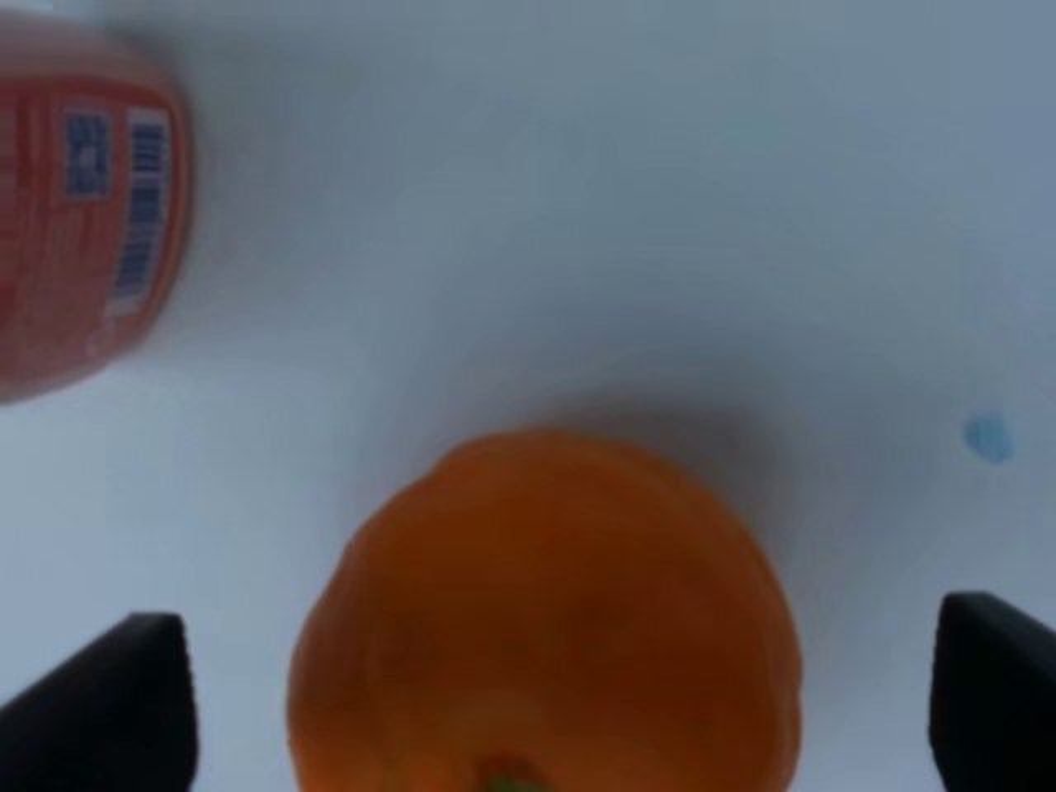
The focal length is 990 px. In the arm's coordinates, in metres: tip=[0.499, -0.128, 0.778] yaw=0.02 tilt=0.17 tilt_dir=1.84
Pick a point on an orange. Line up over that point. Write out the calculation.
Orange: at (545, 611)
Going straight down, the gripper lands at: (564, 658)
Gap right in the image ~ -0.002 m
Gap up in the image ~ 0.004 m
Image right, in the arm's axes = (cos(yaw), sin(yaw)) = (cos(0.02), sin(0.02)) = (1.000, 0.020)
Image up, in the arm's axes = (-sin(yaw), cos(yaw)) = (-0.020, 1.000)
Move = gap right * image right + gap up * image up = -0.002 * (1.000, 0.020) + 0.004 * (-0.020, 1.000) = (-0.002, 0.004) m
New position = tip + move = (0.499, -0.128) + (-0.002, 0.004) = (0.497, -0.124) m
Distance to move = sqrt((-0.002)**2 + 0.004**2) = 0.004 m
Lined up already (within 0.02 m)? 0.004 < 0.02, so yes
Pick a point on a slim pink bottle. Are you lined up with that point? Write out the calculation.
Slim pink bottle: at (83, 198)
Going straight down, the gripper lands at: (564, 658)
Gap right in the image ~ -0.062 m
Gap up in the image ~ 0.053 m
Image right, in the arm's axes = (cos(yaw), sin(yaw)) = (cos(0.02), sin(0.02)) = (1.000, 0.020)
Image up, in the arm's axes = (-sin(yaw), cos(yaw)) = (-0.020, 1.000)
Move = gap right * image right + gap up * image up = -0.062 * (1.000, 0.020) + 0.053 * (-0.020, 1.000) = (-0.063, 0.052) m
New position = tip + move = (0.499, -0.128) + (-0.063, 0.052) = (0.436, -0.076) m
Distance to move = sqrt((-0.063)**2 + 0.052**2) = 0.082 m
Lined up (within 0.02 m)? 0.082 >= 0.02, so no
